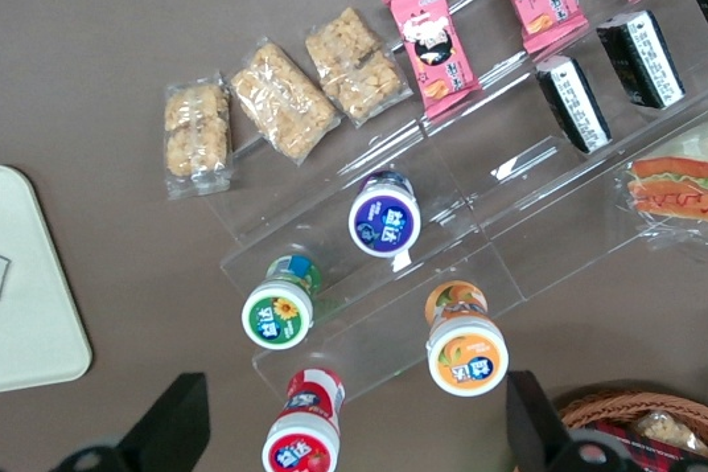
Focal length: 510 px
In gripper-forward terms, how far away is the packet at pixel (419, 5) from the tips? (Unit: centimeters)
32.1 cm
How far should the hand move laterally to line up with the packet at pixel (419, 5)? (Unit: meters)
0.030 m right
